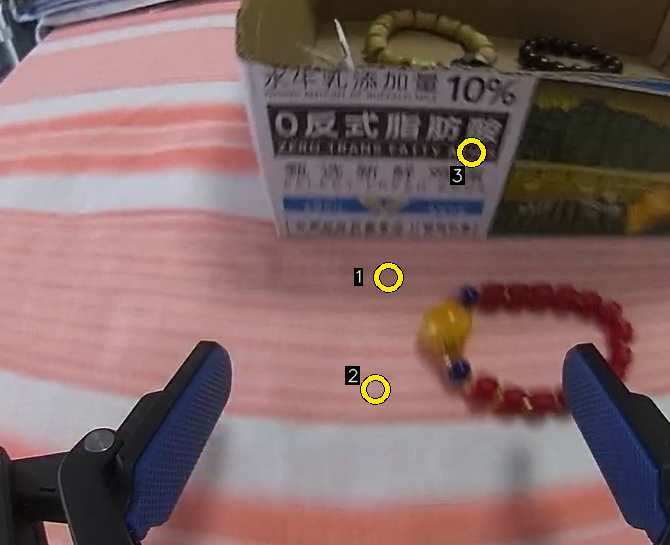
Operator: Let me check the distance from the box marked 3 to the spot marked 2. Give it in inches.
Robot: 3.3 in
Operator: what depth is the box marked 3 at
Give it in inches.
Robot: 5.5 in
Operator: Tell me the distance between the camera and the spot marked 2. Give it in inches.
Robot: 5.7 in
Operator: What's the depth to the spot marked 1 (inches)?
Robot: 6.6 in
